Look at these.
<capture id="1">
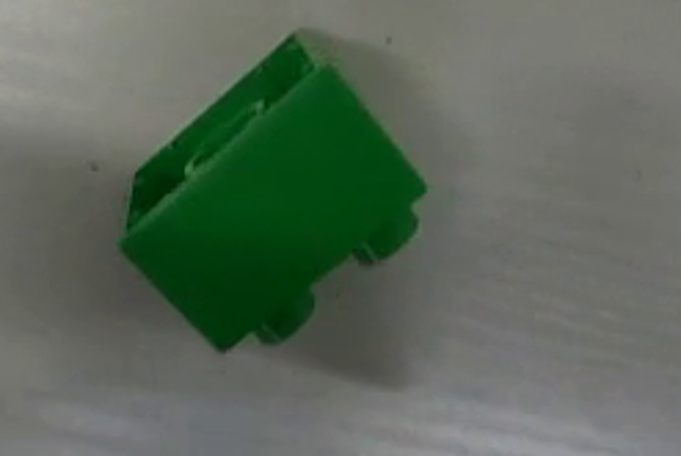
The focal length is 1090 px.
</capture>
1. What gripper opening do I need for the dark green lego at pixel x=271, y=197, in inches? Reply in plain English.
I'd say 1.2 inches.
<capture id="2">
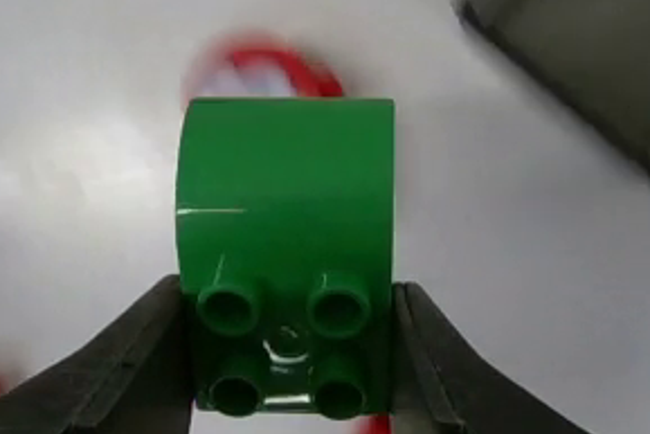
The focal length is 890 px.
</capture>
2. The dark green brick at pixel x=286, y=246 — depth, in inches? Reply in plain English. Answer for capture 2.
Roughly 5.1 inches from the viewpoint.
